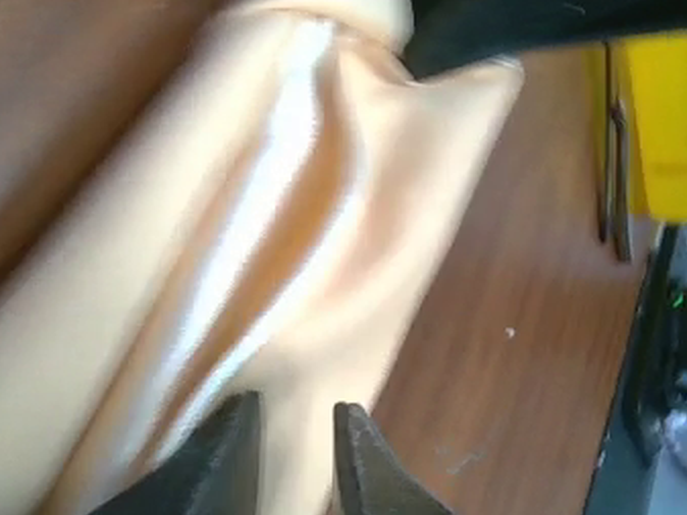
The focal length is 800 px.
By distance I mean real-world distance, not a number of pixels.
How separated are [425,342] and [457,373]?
2.8 centimetres

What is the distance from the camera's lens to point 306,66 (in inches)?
6.27

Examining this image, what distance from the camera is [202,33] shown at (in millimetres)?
150

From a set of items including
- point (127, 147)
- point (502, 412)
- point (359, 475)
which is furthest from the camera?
point (502, 412)

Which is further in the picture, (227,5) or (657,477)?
(657,477)

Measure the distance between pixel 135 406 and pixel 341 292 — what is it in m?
0.056

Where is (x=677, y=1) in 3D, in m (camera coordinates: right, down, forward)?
(0.076, -0.058, 0.182)

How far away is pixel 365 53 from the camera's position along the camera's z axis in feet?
0.581

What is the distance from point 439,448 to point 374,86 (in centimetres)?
12.1

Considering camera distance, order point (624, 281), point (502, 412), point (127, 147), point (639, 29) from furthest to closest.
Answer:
point (624, 281), point (502, 412), point (639, 29), point (127, 147)

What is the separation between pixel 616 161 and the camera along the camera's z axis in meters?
0.433

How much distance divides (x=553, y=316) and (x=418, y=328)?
13.3 cm

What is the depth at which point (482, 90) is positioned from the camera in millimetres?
207

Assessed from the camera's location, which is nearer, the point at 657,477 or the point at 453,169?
the point at 453,169

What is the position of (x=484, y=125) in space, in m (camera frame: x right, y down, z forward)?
(0.036, -0.034, 0.208)

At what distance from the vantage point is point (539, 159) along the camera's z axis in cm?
32.4

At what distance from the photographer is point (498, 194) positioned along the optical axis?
283 mm

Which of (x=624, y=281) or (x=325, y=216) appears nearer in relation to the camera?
(x=325, y=216)

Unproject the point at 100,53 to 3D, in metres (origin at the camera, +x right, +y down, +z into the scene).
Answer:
(-0.039, -0.033, 0.129)

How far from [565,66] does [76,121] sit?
0.892ft

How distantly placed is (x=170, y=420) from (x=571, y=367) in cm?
28.2

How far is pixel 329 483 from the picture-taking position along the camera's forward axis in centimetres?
17.2

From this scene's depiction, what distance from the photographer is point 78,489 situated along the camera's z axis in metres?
0.114
